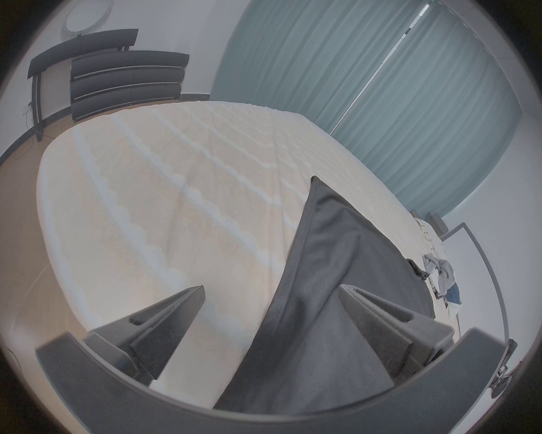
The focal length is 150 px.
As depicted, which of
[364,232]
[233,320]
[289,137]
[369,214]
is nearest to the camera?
[233,320]

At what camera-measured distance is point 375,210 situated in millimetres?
444

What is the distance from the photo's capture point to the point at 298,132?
0.577 metres

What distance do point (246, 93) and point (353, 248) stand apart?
200.5 cm

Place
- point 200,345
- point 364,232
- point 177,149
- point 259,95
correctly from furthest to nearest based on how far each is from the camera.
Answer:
point 259,95 → point 364,232 → point 177,149 → point 200,345

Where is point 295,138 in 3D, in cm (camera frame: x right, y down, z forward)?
(9.4, -28.4, 49.1)

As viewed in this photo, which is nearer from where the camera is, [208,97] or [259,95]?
[259,95]

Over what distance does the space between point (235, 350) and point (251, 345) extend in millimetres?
14

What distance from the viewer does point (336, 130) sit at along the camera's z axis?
126.9 centimetres

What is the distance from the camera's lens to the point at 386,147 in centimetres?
112.8

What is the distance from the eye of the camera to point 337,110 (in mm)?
1158

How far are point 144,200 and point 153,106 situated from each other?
287mm

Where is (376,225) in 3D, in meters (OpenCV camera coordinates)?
(0.316, 0.024, 0.375)

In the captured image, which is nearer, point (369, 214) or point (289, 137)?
point (369, 214)

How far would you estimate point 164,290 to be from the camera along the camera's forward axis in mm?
92

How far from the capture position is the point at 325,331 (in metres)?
0.124

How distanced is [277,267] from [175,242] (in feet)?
0.347

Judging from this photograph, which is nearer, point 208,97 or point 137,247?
point 137,247

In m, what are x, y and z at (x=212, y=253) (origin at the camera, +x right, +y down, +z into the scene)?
(-0.054, 0.034, 0.130)

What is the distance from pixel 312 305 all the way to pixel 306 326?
2.4 cm

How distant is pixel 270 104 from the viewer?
1402mm

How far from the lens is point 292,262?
0.163 metres

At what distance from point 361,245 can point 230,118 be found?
43.9cm
